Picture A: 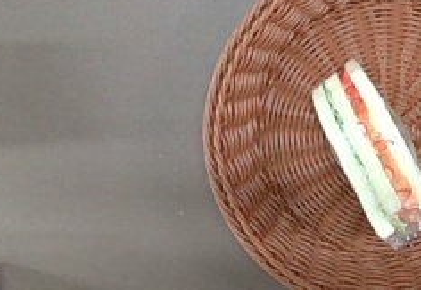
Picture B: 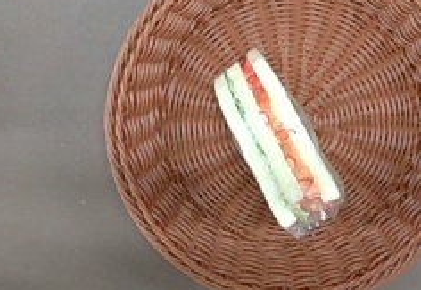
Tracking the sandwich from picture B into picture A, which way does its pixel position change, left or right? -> Right.
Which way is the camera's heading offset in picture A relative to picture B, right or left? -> Left.
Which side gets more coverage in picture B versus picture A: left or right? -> Right.
